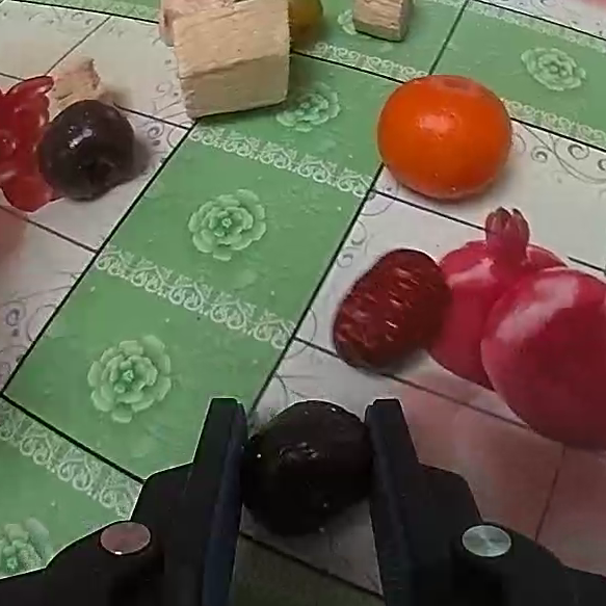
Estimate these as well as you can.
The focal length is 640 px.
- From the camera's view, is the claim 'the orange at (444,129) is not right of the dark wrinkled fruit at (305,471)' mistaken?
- Yes.
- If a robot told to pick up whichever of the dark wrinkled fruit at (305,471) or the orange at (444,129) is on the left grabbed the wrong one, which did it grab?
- The orange.
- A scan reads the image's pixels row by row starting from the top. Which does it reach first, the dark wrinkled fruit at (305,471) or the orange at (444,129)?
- The orange.
